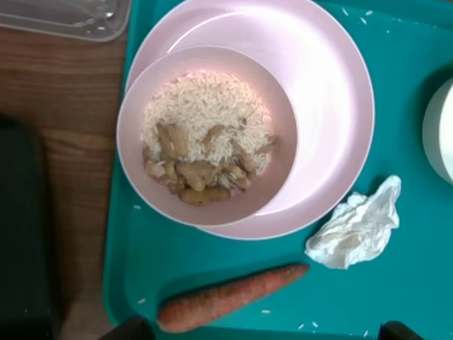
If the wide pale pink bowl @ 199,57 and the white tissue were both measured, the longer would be the wide pale pink bowl.
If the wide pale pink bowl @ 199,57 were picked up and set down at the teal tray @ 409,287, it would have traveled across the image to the right.
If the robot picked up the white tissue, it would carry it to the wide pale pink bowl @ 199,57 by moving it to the left in the frame.
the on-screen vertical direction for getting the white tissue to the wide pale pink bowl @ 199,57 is up
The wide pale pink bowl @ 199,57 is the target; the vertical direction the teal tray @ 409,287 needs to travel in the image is up.
